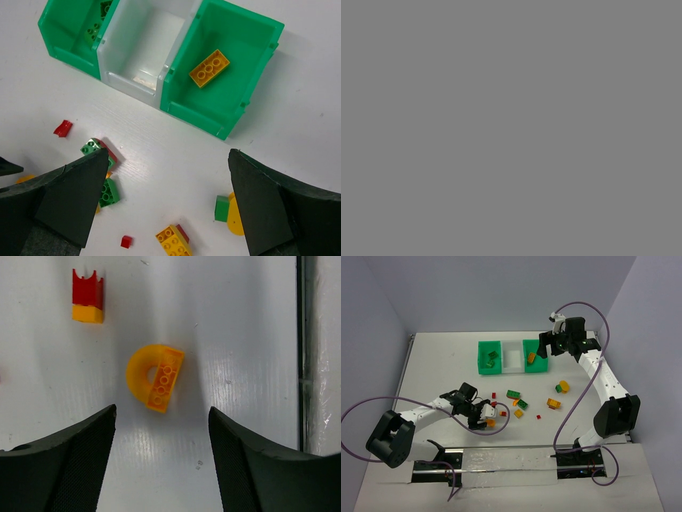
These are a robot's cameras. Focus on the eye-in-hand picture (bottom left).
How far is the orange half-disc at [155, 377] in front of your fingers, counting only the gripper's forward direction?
2.2 cm
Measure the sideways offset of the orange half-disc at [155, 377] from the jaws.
left: 0.5 cm
